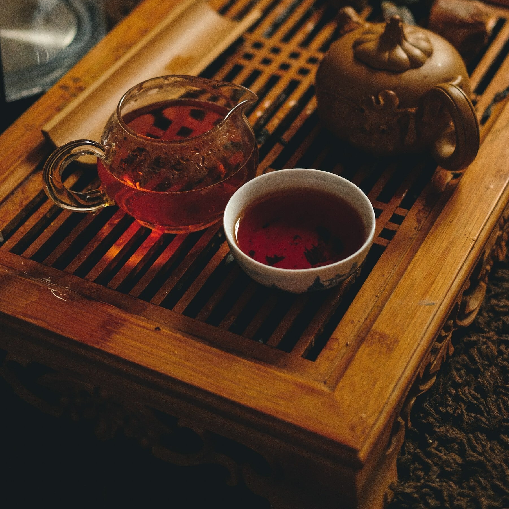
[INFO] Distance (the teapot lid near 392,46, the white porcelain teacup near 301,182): 0.081 m.
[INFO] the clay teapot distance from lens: 0.548 m.
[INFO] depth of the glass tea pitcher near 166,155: 0.514 m.
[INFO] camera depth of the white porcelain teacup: 0.529 m.
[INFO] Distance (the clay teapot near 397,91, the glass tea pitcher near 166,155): 0.117 m.
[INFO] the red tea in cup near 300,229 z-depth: 0.520 m.
